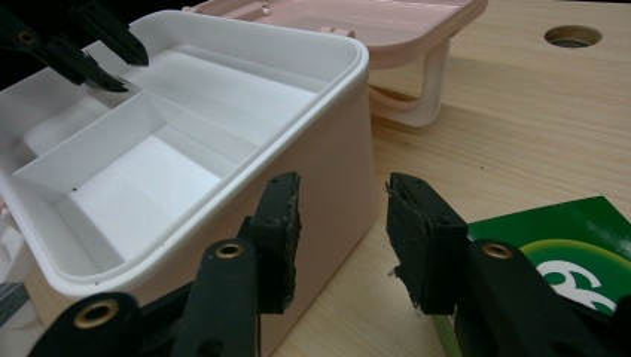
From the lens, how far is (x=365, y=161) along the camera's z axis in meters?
0.19

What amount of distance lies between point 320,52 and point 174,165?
9.7cm

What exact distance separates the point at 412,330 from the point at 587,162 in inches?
7.21

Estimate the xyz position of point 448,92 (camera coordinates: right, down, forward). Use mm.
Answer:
(134, -85, 323)

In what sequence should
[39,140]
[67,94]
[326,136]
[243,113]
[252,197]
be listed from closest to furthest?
[252,197] < [326,136] < [243,113] < [39,140] < [67,94]

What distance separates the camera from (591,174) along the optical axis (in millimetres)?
231

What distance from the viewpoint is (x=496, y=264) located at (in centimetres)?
6.4

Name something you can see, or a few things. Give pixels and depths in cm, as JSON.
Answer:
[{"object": "green packet", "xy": [552, 240], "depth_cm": 13.0}]

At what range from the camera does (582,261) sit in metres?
0.12

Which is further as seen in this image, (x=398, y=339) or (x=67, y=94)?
(x=67, y=94)

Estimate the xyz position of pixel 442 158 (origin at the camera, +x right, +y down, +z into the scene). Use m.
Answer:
(0.106, -0.016, 0.269)

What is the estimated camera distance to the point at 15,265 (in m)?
0.15

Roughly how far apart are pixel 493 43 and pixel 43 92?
0.43 m

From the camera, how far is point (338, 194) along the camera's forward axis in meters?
0.18

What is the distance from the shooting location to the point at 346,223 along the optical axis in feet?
0.66

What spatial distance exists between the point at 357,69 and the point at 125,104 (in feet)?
0.42

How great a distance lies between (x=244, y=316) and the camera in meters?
0.05

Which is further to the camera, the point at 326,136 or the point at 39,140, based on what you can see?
the point at 39,140
